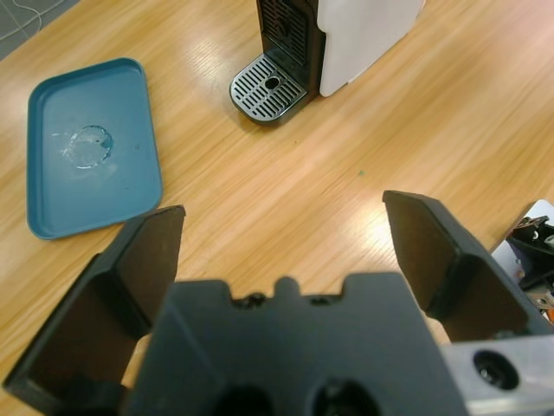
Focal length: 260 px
Can you tell how far the tray is from the camera, in meters? A rough figure will do.

0.33 metres.

The tray: how wide, in meters? A rough figure will do.

0.17 metres.

Range to the white boxy capsule coffee machine, in meters? A rough figure will do.

0.26 metres.

How far off is the white boxy capsule coffee machine at pixel (320, 43) from the tray at pixel (95, 178), in meters? A rough figure will do.

0.31 metres.

